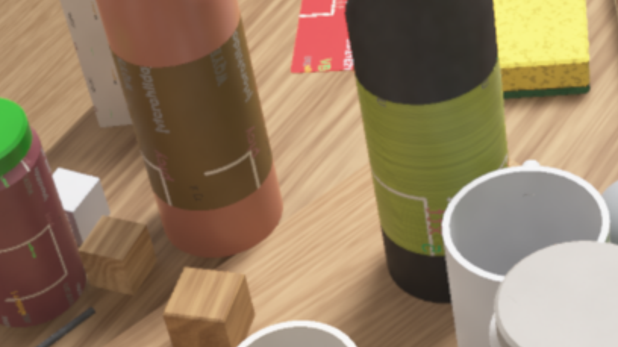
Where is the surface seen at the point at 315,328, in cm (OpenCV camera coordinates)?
(0.3, 7.4, 77.5)

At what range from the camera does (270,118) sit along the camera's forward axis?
3.516ft

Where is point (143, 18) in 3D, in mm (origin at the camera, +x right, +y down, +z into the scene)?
(-88, -82, 861)

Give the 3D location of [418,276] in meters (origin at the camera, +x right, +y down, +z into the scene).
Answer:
(0.062, 0.058, 0.919)

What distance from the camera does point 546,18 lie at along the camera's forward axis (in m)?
1.058

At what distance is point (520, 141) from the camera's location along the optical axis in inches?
40.13

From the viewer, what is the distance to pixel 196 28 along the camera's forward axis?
87.0cm

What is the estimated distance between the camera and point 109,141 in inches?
42.52

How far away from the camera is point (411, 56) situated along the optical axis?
2.644 ft

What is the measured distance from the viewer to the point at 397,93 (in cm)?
82.5

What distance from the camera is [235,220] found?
3.167 ft

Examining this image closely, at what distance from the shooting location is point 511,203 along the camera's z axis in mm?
857
